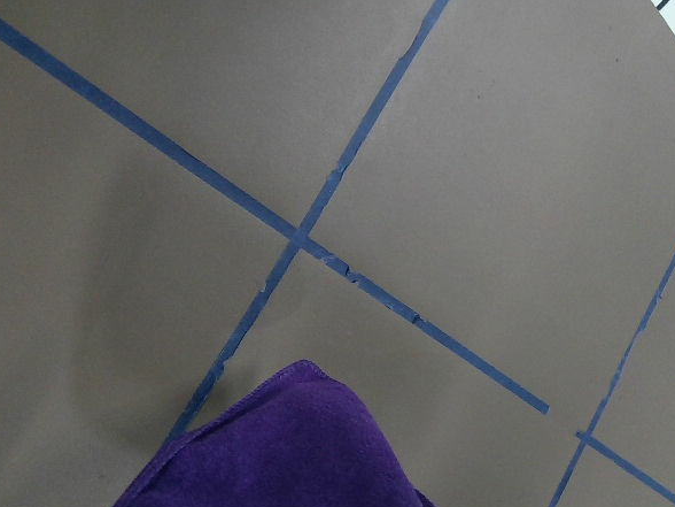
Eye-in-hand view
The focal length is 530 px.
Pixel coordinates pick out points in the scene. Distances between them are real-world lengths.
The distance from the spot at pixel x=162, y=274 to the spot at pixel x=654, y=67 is 526 mm.
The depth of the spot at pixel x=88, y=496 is 349 mm.
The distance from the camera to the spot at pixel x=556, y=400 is 539 mm.
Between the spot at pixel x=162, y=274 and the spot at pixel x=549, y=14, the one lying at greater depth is the spot at pixel x=549, y=14.
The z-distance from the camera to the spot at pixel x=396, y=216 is 431 mm.
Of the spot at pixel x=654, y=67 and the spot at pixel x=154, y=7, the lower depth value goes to the spot at pixel x=154, y=7.
